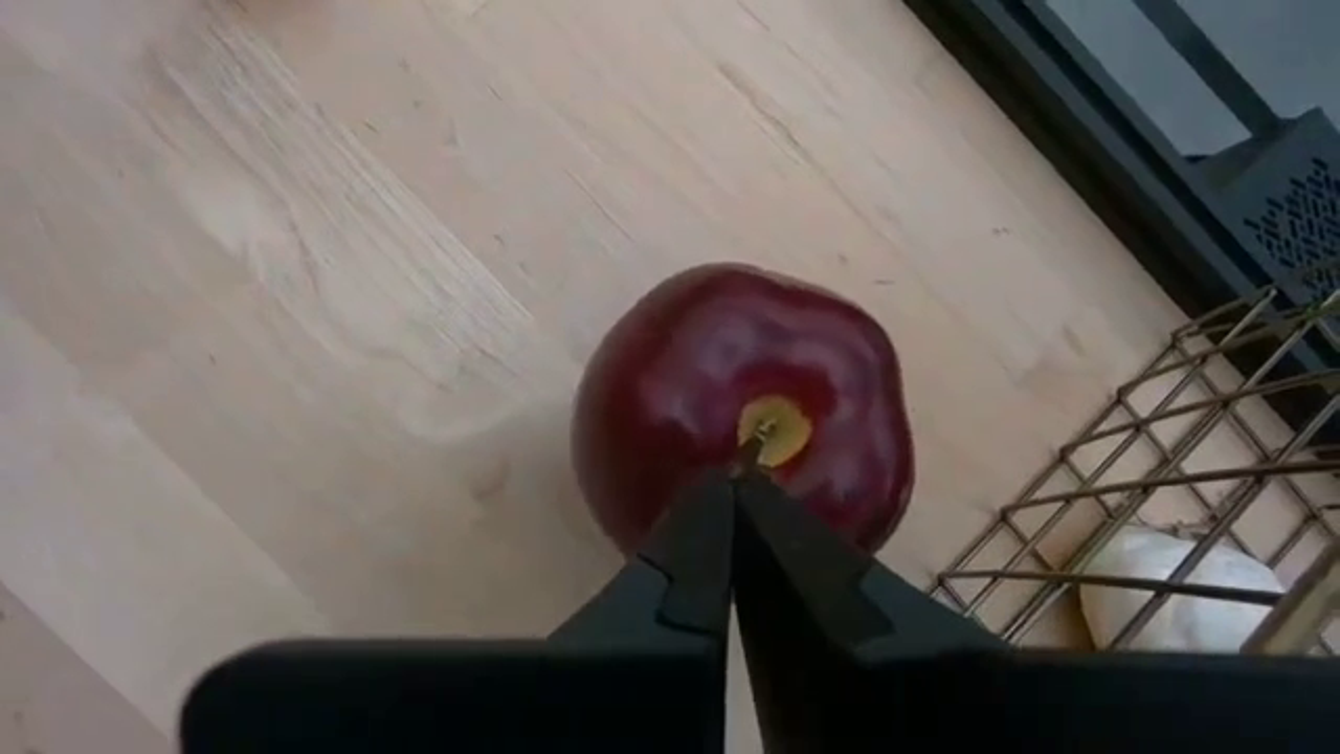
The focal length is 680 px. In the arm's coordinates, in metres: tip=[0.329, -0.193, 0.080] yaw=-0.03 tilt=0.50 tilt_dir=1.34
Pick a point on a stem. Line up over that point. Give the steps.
Stem: at (773, 436)
Spot straight below the gripper: (678, 484)
Error right in the picture ≈ 0.008 m
Error up in the picture ≈ 0.010 m
Picture right, in the arm's axes = (cos(yaw), sin(yaw)) = (cos(-0.03), sin(-0.03)) = (1.000, -0.030)
Picture up, in the arm's axes = (-sin(yaw), cos(yaw)) = (0.030, 1.000)
Move = error right × picture right + error up × picture up = 0.008 × (1.000, -0.030) + 0.010 × (0.030, 1.000) = (0.008, 0.010) m
Target = tip + move = (0.329, -0.193) + (0.008, 0.010) = (0.337, -0.183) m
Distance to move = √(0.008² + 0.010²) = 0.013 m
Lined up already (within 0.02 m)? 0.013 < 0.02, so yes
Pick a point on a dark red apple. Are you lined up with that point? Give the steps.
Dark red apple: at (712, 388)
Spot straight below the gripper: (678, 484)
Error right in the picture ≈ -0.004 m
Error up in the picture ≈ 0.019 m
Picture right, in the arm's axes = (cos(yaw), sin(yaw)) = (cos(-0.03), sin(-0.03)) = (1.000, -0.030)
Picture up, in the arm's axes = (-sin(yaw), cos(yaw)) = (0.030, 1.000)
Move = error right × picture right + error up × picture up = -0.004 × (1.000, -0.030) + 0.019 × (0.030, 1.000) = (-0.003, 0.019) m
Target = tip + move = (0.329, -0.193) + (-0.003, 0.019) = (0.326, -0.174) m
Distance to move = √((-0.003)² + 0.019²) = 0.019 m
Lined up (within 0.02 m)? 0.019 < 0.02, so yes
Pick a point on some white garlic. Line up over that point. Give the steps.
White garlic: at (1144, 560)
Spot straight below the gripper: (678, 484)
Error right in the picture ≈ 0.129 m
Error up in the picture ≈ -0.020 m
Picture right, in the arm's axes = (cos(yaw), sin(yaw)) = (cos(-0.03), sin(-0.03)) = (1.000, -0.030)
Picture up, in the arm's axes = (-sin(yaw), cos(yaw)) = (0.030, 1.000)
Move = error right × picture right + error up × picture up = 0.129 × (1.000, -0.030) + (-0.020) × (0.030, 1.000) = (0.128, -0.024) m
Target = tip + move = (0.329, -0.193) + (0.128, -0.024) = (0.457, -0.217) m
Distance to move = √(0.128² + (-0.024)²) = 0.130 m
Lined up already (within 0.02 m)? 0.130 ≥ 0.02, so no
